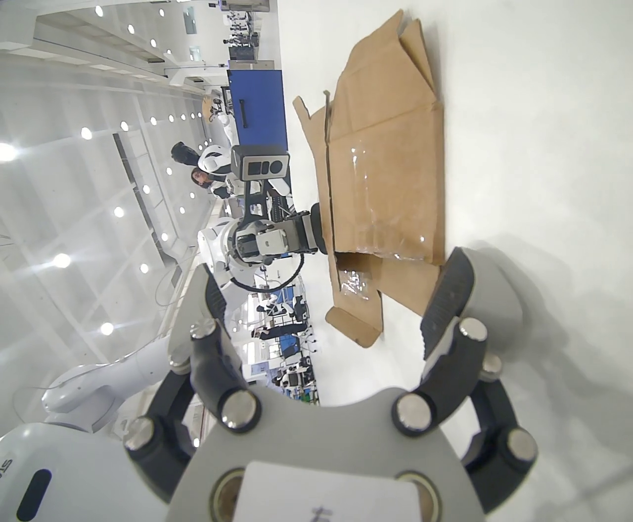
Operator: Point 570,459 is it farther from camera than point 387,139?
Robot: No.
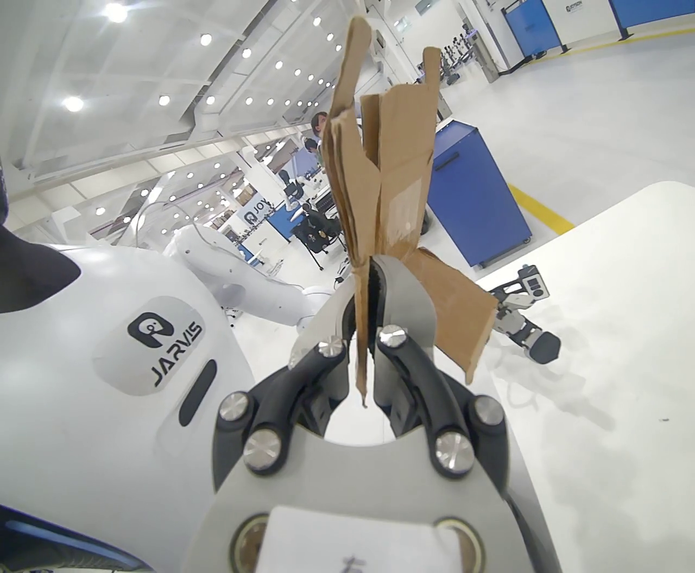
Operator: Point 227,372 is it farther from camera than point 124,272?
Robot: Yes.
